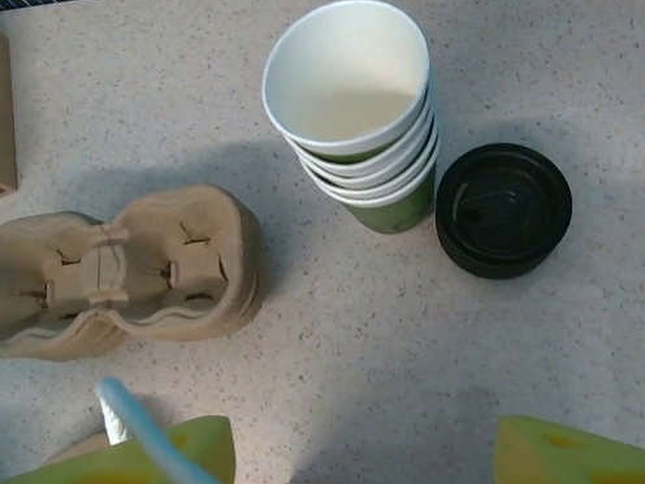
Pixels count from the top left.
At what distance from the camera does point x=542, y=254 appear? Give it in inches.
12.8
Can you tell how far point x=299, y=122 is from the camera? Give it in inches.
11.1
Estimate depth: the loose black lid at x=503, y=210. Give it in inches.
13.9
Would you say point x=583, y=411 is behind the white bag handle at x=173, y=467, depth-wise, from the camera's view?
Yes.
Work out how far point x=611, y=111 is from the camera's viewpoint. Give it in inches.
15.5
